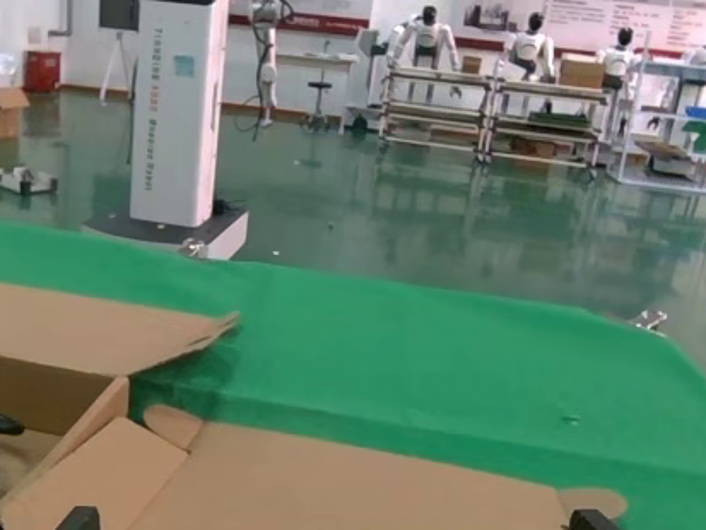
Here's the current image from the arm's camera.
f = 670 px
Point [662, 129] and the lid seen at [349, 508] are 21.1 feet apart.
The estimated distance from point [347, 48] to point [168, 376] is 20.9 feet.
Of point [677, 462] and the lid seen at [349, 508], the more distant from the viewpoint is point [677, 462].
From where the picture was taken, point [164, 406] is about 1.5 feet away.
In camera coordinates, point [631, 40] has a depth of 20.7 feet.
